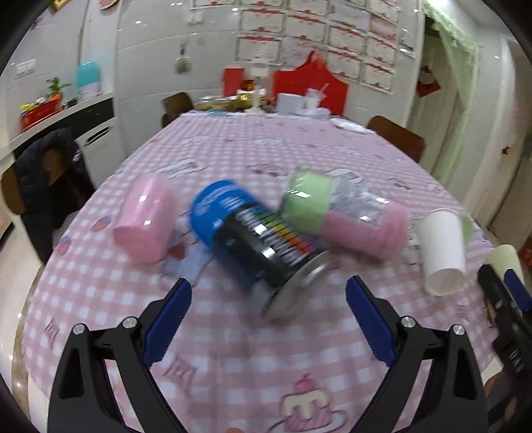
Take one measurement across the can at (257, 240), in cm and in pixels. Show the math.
Physical size: about 5.2 cm
Edges: (232, 275), (277, 214)
Apparent size = sqrt((277 - 232)^2 + (275 - 214)^2) = 76 px
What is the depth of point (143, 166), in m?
0.323
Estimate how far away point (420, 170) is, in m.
0.498
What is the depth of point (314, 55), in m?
0.811
